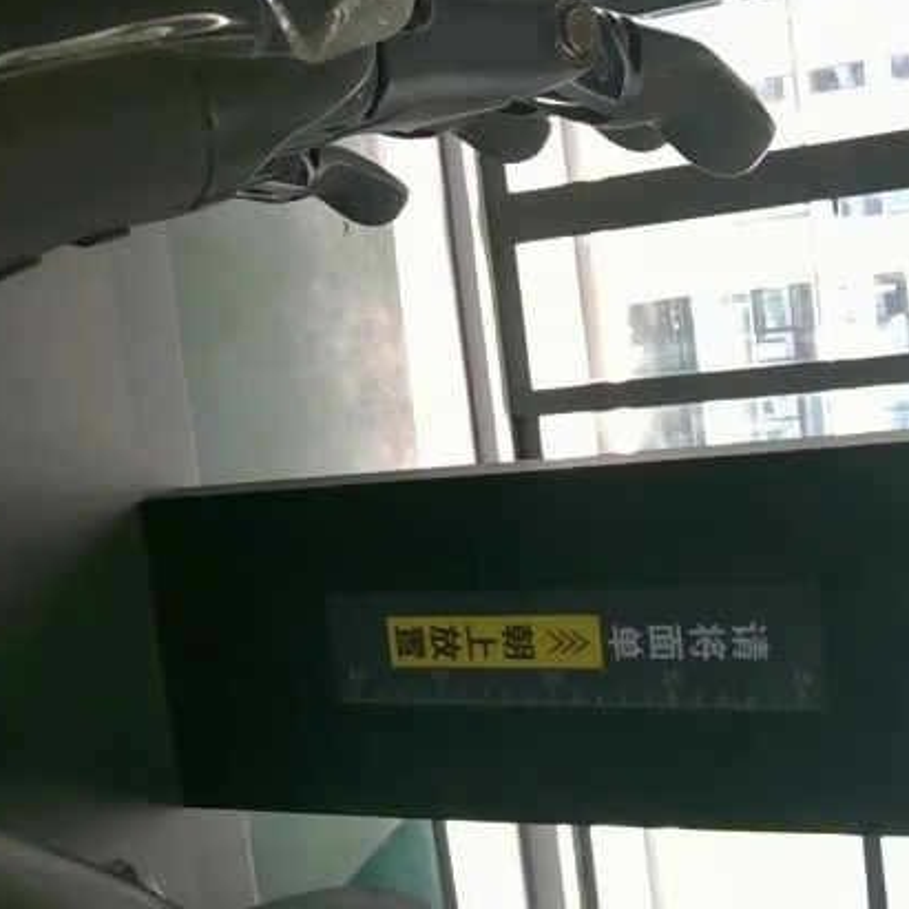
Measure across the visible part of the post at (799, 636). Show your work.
Physical size ≈ 13.0 cm
Opposite edges: (799, 447), (799, 828)
Apparent size = 828 − 447 = 381 px
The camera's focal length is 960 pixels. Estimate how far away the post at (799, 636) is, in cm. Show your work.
Depth = focal length × physical size ÷ apparent size = 960 × 13.0 ÷ 381 = 32.8 cm
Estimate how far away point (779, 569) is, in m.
0.317
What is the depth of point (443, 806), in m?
0.365
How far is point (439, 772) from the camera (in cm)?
36.4
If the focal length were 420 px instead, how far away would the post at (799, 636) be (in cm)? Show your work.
Depth = focal length × physical size ÷ apparent size = 420 × 13.0 ÷ 381 = 14.3 cm
